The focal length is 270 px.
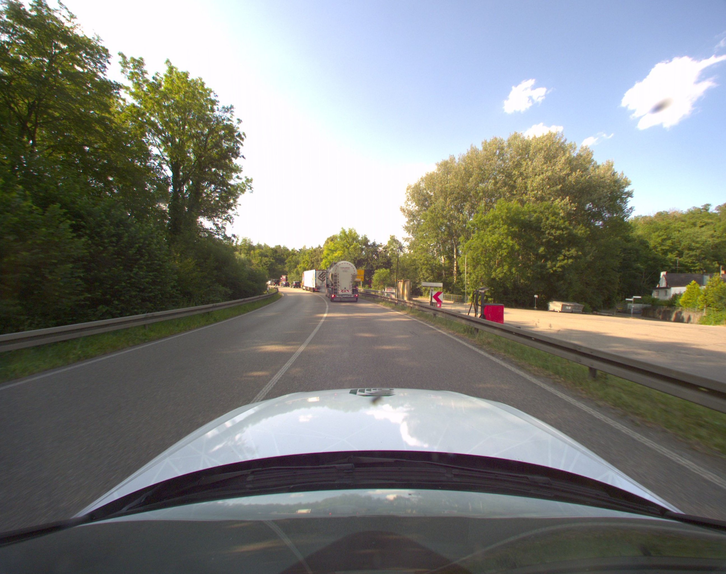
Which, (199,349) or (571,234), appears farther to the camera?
(571,234)

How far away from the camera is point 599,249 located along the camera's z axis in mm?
46757

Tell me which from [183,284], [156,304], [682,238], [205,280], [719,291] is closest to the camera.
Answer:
[156,304]

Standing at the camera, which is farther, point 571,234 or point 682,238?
point 682,238

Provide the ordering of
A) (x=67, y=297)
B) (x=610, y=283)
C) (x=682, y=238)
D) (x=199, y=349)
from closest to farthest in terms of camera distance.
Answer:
(x=199, y=349)
(x=67, y=297)
(x=610, y=283)
(x=682, y=238)

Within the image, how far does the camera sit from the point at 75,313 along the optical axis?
8187 mm

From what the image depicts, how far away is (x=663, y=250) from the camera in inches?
3052

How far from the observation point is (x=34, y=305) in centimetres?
683

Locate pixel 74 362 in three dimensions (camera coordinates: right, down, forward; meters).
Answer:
(-6.06, 1.57, 5.61)

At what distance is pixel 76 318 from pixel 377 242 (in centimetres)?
5323

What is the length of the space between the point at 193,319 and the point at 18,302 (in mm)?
4498

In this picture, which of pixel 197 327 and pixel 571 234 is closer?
pixel 197 327

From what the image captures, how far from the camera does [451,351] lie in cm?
631

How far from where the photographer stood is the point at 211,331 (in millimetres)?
9332

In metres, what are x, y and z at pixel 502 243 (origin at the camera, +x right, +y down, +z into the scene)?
(17.36, -5.27, 35.10)

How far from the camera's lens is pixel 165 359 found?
226 inches

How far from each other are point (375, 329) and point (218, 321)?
284 inches

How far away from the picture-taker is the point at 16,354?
18.2 ft

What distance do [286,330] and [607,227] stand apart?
59.5m

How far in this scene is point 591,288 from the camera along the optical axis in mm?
50095

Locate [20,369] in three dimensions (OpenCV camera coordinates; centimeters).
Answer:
(-625, 149, 489)

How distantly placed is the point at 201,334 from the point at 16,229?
468 cm

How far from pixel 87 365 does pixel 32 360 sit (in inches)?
32.3
